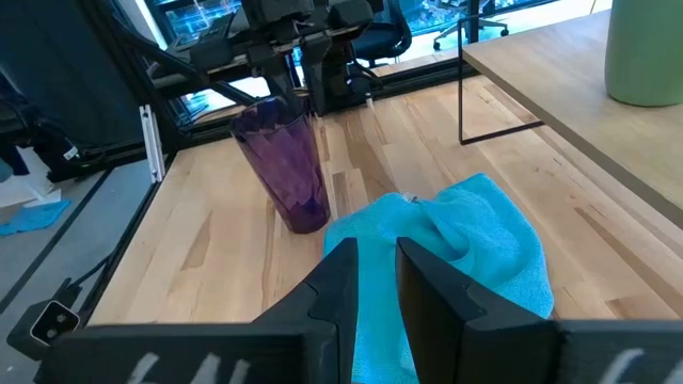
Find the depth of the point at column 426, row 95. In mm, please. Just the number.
678
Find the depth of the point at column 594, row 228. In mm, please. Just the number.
359
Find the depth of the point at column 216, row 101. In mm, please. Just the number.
880
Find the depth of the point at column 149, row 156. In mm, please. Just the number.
651
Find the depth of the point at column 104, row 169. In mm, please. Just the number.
731
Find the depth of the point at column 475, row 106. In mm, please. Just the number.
608
